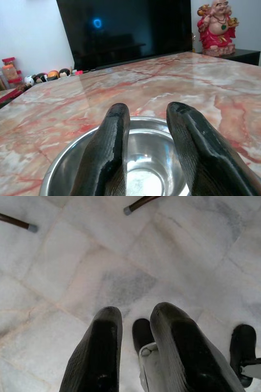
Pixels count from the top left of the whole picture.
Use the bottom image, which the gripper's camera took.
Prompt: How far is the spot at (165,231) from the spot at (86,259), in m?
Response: 0.290m

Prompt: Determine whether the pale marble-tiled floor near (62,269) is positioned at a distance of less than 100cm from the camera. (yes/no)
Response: yes

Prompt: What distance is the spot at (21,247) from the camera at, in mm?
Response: 673mm

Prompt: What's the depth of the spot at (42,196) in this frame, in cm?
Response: 69.1cm

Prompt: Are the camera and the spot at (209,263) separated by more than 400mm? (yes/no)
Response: yes

